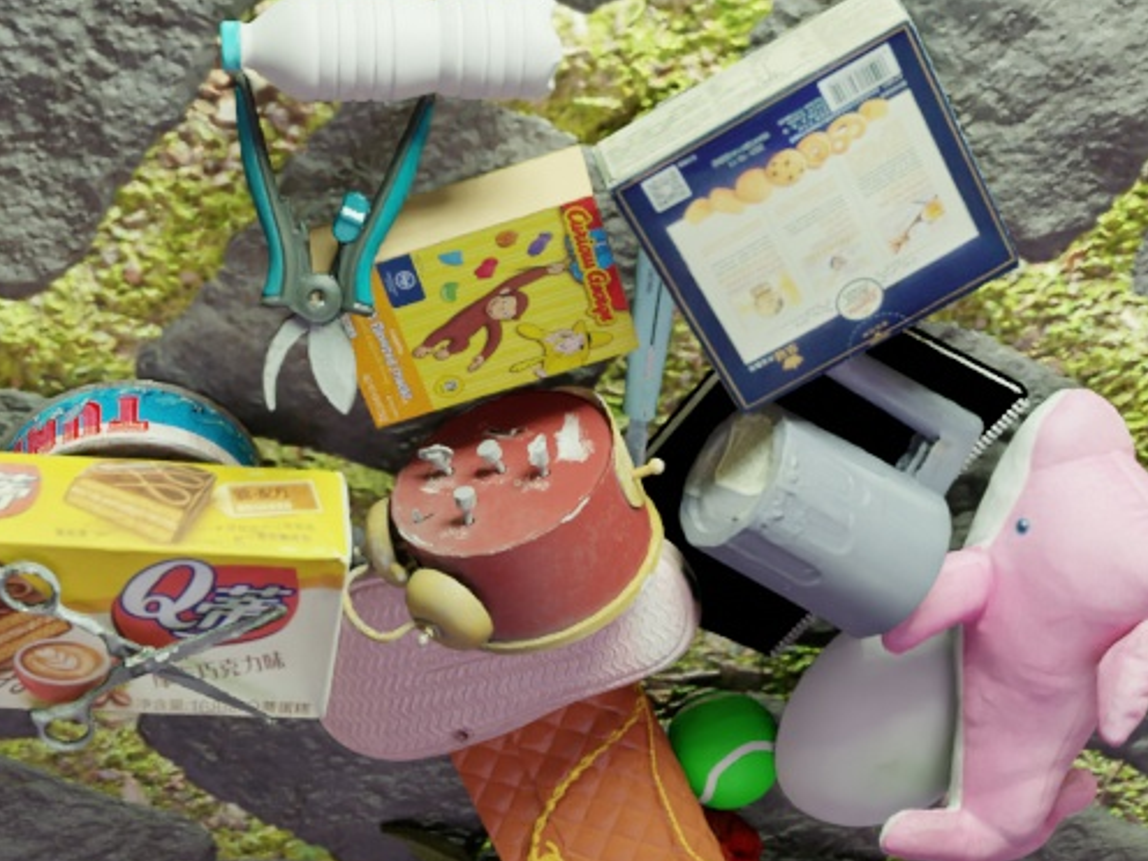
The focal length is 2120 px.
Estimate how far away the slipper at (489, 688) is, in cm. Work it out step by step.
Edges: (333, 671), (696, 635)
Physical size parallel to the image plane ≈ 18.6 cm
Size in the image = sqrt((696 - 333)^2 + (671 - 635)^2) = 365 px
Distance from the camera = focal length * physical size / size in the image = 2120 * 18.6 / 365 = 108.0 cm
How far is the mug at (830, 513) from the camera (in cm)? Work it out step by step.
Edges: (717, 427), (952, 559)
Physical size parallel to the image plane ≈ 13.0 cm
Size in the image = sqrt((952 - 717)^2 + (559 - 427)^2) = 270 px
Distance from the camera = focal length * physical size / size in the image = 2120 * 13.0 / 270 = 102.1 cm
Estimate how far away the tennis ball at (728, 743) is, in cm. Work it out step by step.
Edges: (722, 691), (722, 811)
Physical size parallel to the image plane ≈ 6.6 cm
Size in the image = 811 - 691 = 120 px
Distance from the camera = focal length * physical size / size in the image = 2120 * 6.6 / 120 = 116.6 cm
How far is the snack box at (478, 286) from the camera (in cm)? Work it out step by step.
Edges: (352, 330), (613, 253)
Physical size parallel to the image plane ≈ 12.2 cm
Size in the image = sqrt((613 - 352)^2 + (330 - 253)^2) = 272 px
Distance from the camera = focal length * physical size / size in the image = 2120 * 12.2 / 272 = 95.1 cm
